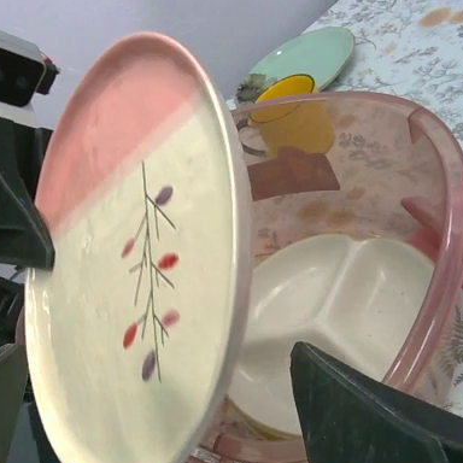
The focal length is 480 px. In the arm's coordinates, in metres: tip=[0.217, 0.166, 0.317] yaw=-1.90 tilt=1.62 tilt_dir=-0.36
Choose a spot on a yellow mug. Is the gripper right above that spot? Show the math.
Yellow mug: at (299, 124)
Going straight down, the gripper lands at: (196, 388)
Gap right in the image ≈ 0.057 m
Gap up in the image ≈ 0.351 m
Image right, in the arm's axes = (cos(yaw), sin(yaw)) = (cos(-1.90), sin(-1.90)) = (-0.323, -0.946)
Image up, in the arm's axes = (-sin(yaw), cos(yaw)) = (0.946, -0.323)
Move = gap right * image right + gap up * image up = 0.057 * (-0.323, -0.946) + 0.351 * (0.946, -0.323) = (0.314, -0.167) m
New position = tip + move = (0.217, 0.166) + (0.314, -0.167) = (0.531, -0.001) m
Distance to move = sqrt(0.314^2 + (-0.167)^2) = 0.356 m
Lined up (within 0.02 m)? 0.356 >= 0.02, so no
